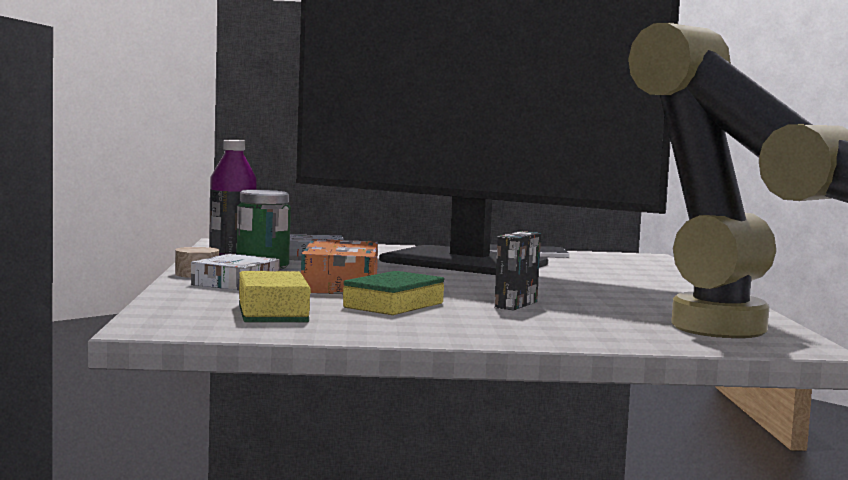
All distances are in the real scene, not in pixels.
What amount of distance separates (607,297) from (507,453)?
2.690 ft

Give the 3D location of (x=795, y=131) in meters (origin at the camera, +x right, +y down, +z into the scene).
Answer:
(0.382, -0.112, 1.209)

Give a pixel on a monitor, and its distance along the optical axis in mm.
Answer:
[481,109], 1722 mm

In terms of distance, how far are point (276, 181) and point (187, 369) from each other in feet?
3.424

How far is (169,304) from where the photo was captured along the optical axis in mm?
1331

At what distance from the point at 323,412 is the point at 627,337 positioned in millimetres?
1072

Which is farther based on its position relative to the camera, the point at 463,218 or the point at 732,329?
the point at 463,218

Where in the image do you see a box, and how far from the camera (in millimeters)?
(228, 270), 1443 millimeters

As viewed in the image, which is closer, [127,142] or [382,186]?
[382,186]

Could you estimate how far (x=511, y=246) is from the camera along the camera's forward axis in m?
1.375

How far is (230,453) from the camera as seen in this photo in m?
2.219

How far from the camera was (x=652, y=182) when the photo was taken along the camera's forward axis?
161.6cm

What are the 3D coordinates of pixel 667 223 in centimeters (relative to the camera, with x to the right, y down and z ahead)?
(90.2, -6.1, 435.4)

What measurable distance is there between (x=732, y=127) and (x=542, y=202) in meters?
0.457

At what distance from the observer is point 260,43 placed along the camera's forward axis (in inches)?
83.74

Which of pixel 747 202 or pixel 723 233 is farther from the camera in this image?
pixel 747 202

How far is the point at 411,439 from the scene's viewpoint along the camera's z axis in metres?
2.233

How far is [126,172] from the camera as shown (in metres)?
4.925

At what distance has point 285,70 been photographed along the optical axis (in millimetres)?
2135
